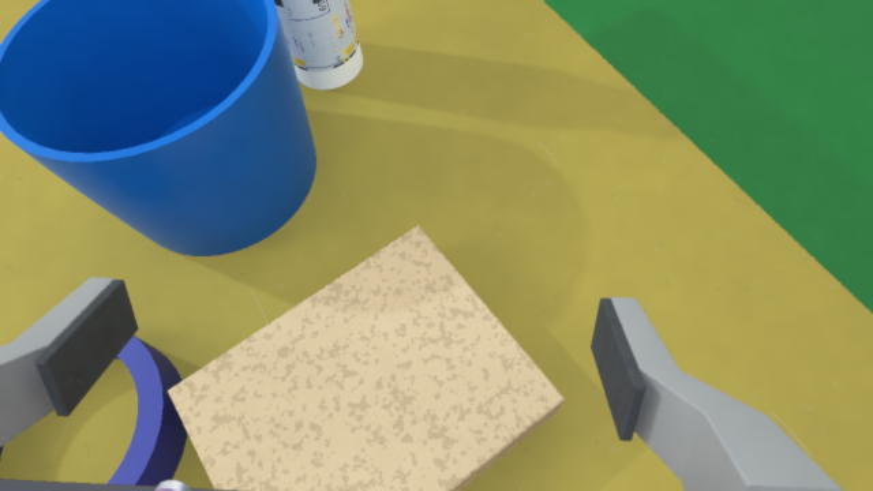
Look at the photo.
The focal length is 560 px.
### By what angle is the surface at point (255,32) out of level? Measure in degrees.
85°

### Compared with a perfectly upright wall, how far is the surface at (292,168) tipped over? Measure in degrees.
6°

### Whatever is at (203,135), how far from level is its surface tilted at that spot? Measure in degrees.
88°

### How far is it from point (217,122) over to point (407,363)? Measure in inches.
4.8 inches

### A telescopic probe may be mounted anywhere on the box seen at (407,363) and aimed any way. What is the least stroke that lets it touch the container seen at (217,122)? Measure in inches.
2.1 inches

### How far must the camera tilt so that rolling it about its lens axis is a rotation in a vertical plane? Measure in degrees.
62°

